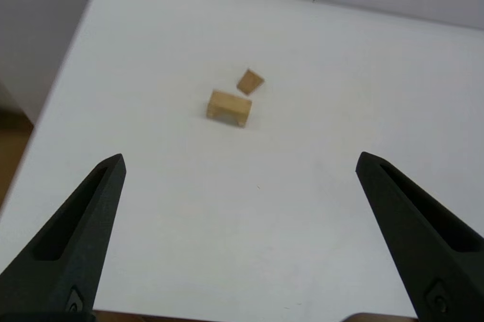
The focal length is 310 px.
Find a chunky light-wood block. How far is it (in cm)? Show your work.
Location: (225, 103)
Edge pixels: (208, 102), (248, 114)
Size in the image = sqrt((248 - 208)^2 + (114 - 102)^2) = 42 px
True size ≈ 5.9 cm
Depth = focal length * true size / size in the image = 310 * 5.9 / 42 = 43.5 cm
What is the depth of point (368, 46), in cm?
56.7
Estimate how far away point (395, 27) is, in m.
0.60
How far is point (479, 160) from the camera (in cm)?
49.0
